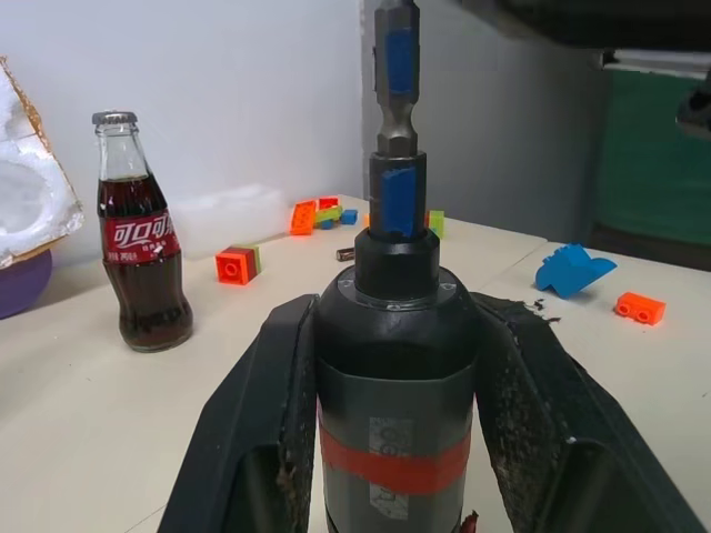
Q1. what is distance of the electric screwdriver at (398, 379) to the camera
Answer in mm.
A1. 78 mm

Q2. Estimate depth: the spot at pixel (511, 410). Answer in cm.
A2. 7.1 cm

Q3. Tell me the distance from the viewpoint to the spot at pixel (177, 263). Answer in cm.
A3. 36.0 cm

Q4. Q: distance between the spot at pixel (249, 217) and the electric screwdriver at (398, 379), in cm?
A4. 54.8 cm

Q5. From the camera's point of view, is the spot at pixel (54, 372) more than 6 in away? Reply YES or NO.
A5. YES

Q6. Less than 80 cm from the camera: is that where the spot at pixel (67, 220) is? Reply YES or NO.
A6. YES

